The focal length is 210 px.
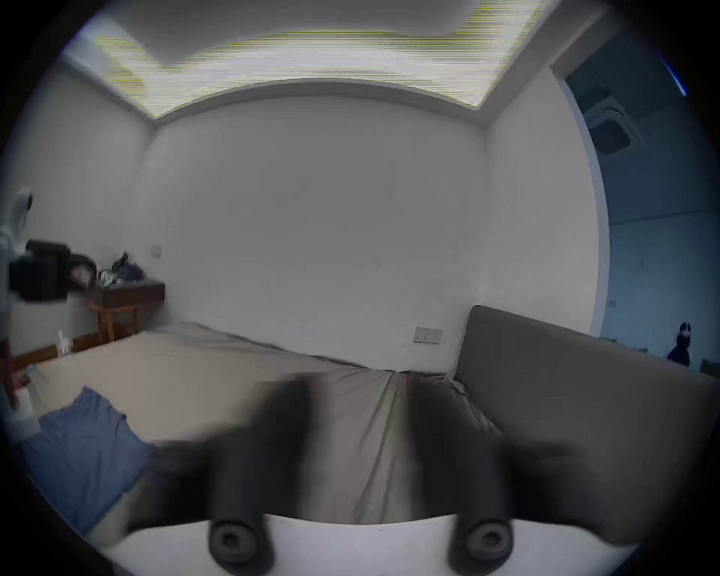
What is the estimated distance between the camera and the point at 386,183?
1.215 meters

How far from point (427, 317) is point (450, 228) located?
58.1 cm

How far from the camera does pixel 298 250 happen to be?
49.02 inches

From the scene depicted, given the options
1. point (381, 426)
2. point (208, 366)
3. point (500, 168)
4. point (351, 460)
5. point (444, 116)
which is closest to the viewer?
point (351, 460)

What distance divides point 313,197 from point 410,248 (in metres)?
0.673

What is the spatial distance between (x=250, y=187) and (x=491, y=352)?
5.734ft

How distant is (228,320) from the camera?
4.198 ft

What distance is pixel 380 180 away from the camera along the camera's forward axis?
3.983ft

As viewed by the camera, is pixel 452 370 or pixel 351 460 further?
pixel 452 370

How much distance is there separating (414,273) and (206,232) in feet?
4.773

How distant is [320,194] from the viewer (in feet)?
4.006

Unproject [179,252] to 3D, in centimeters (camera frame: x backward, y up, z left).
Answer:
(-124.2, 27.7, 138.1)

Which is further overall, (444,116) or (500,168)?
(444,116)

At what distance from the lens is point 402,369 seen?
129.6 centimetres

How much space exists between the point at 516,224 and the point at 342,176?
3.474 feet

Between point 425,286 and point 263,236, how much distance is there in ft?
3.463

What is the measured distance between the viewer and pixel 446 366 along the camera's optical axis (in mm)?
1292

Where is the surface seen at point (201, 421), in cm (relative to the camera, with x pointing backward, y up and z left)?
(-48.7, -44.1, 52.3)

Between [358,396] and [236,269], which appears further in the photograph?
[236,269]

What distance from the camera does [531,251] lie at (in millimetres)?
794

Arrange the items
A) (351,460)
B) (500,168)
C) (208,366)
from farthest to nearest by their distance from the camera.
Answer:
(500,168) > (208,366) > (351,460)

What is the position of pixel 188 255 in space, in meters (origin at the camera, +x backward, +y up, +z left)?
(-1.244, 0.244, 1.280)

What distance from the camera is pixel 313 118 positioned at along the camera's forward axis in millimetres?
1180
